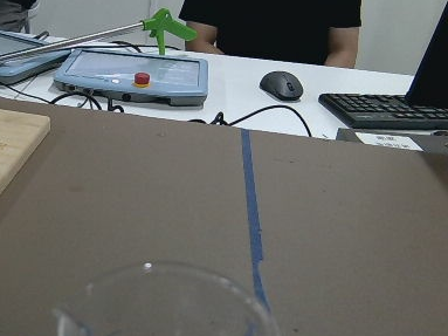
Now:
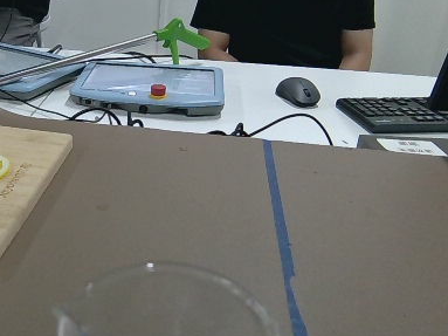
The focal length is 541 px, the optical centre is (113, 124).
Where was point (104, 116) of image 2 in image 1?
[86, 102]
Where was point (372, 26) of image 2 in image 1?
[358, 24]
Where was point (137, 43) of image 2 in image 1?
[123, 32]
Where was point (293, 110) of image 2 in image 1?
[274, 103]
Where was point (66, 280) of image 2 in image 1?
[33, 258]
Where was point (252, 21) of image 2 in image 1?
[240, 15]
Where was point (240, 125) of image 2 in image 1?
[220, 114]
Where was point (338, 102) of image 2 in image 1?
[321, 97]
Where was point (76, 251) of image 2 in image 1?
[46, 230]
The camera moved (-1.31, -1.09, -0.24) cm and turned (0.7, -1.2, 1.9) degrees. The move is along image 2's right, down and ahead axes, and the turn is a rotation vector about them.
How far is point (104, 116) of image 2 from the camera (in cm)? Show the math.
In image 1: (86, 102)
Lens distortion: small
Without the rotation = (86, 102) rotated by (-0.7, 1.2, -1.9) degrees = (97, 109)
Disparity in x = 97 − 104 = -7 px, too small to triangulate
Estimated depth ≈ 99.9 cm
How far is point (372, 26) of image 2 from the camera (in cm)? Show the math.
In image 1: (358, 24)
Lens distortion: small
Without the rotation = (358, 24) rotated by (-0.7, 1.2, -1.9) degrees = (368, 22)
Disparity in x = 368 − 372 = -4 px, too small to triangulate
Estimated depth ≈ 153.0 cm
